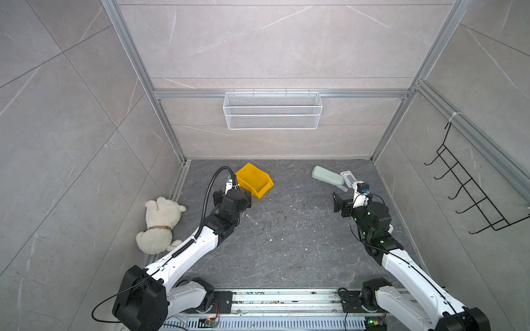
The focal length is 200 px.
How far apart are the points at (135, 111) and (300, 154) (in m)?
0.87
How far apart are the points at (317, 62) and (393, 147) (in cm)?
63.6
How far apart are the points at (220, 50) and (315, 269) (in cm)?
97.1
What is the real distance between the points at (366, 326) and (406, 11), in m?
1.13
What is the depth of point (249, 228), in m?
0.94
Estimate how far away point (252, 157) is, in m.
1.25
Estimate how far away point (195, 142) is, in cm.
116.9
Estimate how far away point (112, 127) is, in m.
0.72
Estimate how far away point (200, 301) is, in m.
0.63
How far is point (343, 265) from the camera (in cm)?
84.0
